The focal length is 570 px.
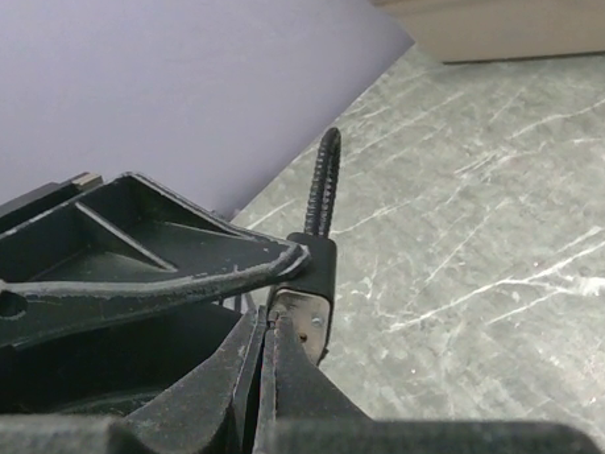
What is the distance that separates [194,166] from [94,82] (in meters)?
0.158

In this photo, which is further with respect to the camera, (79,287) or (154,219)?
(154,219)

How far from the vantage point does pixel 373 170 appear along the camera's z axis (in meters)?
0.622

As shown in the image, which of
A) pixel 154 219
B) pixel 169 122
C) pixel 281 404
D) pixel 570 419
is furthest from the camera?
pixel 169 122

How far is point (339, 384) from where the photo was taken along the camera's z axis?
1.639 ft

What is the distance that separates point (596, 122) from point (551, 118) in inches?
1.58

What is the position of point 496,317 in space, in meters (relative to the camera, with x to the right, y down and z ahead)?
(0.148, 0.069, 0.437)

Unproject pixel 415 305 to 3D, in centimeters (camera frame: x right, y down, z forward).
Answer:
(9.7, 6.8, 49.1)

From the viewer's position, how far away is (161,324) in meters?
0.185

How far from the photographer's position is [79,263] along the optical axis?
18.1 centimetres

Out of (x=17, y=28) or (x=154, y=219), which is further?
(x=17, y=28)

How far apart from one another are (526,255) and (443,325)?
0.085 meters

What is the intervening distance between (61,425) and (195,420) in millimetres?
46

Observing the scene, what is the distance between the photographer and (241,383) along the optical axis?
92mm

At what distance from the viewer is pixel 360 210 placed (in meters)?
0.600

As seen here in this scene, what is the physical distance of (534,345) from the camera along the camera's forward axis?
407 millimetres

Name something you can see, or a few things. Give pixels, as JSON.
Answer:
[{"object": "dark braided cord", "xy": [323, 188]}]

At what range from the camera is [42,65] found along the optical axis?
614 millimetres
